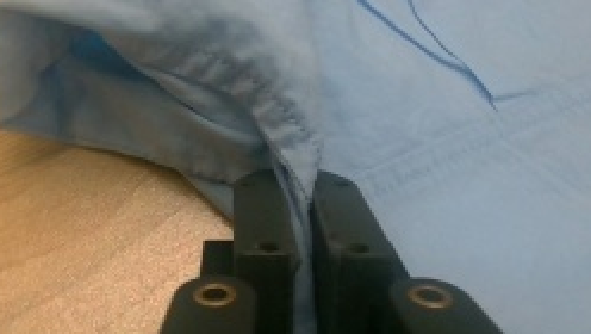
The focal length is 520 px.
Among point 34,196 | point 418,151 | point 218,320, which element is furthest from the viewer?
point 418,151

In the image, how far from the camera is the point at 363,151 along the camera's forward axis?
0.424ft

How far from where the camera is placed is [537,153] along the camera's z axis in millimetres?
137

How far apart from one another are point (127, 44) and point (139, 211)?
0.039 m

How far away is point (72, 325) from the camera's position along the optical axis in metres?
0.099

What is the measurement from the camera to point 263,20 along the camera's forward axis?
0.100 m

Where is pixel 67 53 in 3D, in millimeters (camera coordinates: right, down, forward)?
(-44, -22, 97)

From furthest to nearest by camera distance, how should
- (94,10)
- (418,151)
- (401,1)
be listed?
(401,1) > (418,151) > (94,10)

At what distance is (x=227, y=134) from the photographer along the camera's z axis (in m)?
0.099

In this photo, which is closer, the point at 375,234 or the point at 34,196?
the point at 375,234

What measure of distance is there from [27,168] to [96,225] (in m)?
0.022

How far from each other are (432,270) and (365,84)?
0.167 ft

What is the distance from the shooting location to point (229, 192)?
10.0 centimetres

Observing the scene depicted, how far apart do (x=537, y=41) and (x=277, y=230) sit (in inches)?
4.46

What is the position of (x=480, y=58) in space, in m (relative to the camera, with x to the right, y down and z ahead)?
(0.050, -0.030, 0.150)

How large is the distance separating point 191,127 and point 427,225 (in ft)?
0.195

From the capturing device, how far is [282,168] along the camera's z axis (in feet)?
0.320

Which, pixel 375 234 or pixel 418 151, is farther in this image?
pixel 418 151

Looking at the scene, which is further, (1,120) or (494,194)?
(494,194)

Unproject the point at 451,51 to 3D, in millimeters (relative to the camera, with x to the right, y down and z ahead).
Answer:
(43, -32, 149)

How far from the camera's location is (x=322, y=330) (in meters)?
0.081

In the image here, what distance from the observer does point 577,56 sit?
0.156 metres

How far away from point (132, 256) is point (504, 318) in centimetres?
8.1
